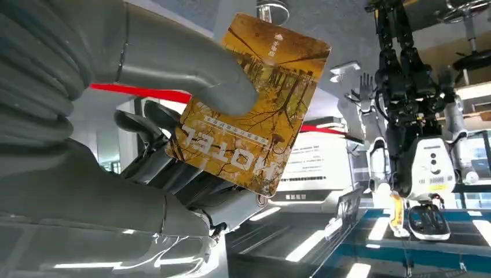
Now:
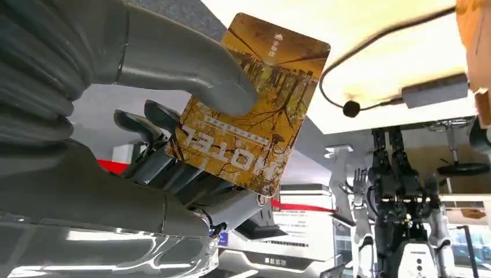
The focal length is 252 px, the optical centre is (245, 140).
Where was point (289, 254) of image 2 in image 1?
[308, 188]
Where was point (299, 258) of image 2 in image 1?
[317, 190]
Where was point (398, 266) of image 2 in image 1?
[412, 163]
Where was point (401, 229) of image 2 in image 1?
[414, 129]
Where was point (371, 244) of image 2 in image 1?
[382, 147]
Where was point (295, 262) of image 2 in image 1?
[314, 195]
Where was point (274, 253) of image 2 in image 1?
[293, 189]
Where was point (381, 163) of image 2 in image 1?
[388, 64]
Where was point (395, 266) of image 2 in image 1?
[408, 164]
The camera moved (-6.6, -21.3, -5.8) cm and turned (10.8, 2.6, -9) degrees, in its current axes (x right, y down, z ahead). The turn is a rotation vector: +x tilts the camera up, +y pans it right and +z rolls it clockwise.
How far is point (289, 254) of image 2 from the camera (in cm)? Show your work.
Same point in image 1: (308, 188)
Lens distortion: small
With the camera's turn undone = (308, 188) rotated by (-10.8, -2.6, 9) degrees = (287, 248)
Parallax in y = 248 - 254 = -6 px, too small to triangulate
Estimated depth: about 684.6 cm
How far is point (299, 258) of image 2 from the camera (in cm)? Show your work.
Same point in image 1: (317, 190)
Lens distortion: small
With the camera's turn undone = (317, 190) rotated by (-10.8, -2.6, 9) degrees = (296, 251)
Parallax in y = 251 - 258 = -7 px, too small to triangulate
Estimated depth: about 670.8 cm
